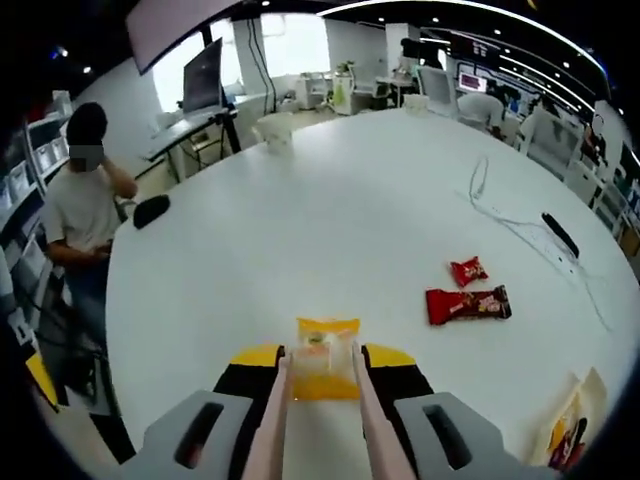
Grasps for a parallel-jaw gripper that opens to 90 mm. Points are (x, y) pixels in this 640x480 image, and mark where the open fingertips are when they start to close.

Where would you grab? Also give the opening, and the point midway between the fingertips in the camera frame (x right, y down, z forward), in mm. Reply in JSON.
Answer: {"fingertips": [[444, 281], [490, 268]], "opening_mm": 72, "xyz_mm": [159, 29, 189]}

